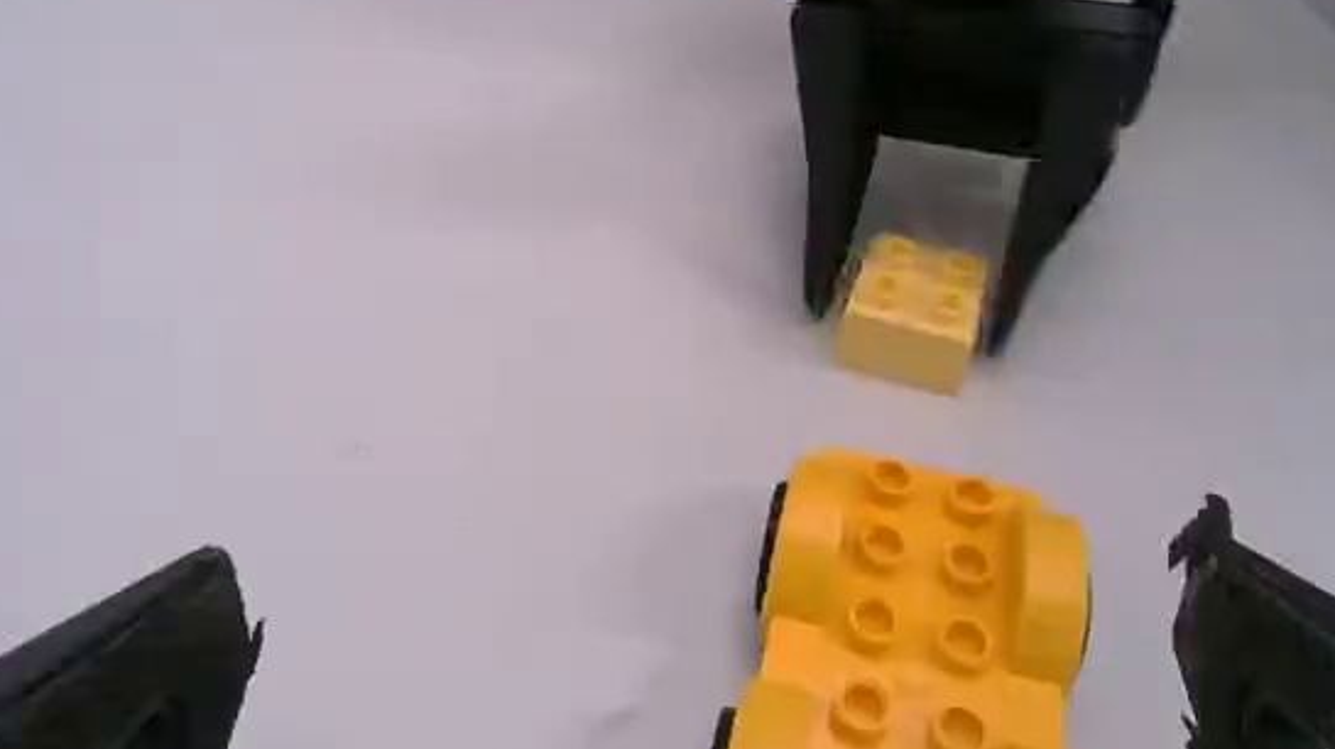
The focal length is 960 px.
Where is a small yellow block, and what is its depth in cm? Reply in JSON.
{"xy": [910, 316], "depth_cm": 23.5}
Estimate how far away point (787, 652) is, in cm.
16.4
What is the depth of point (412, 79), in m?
0.354
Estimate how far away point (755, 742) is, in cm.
14.2
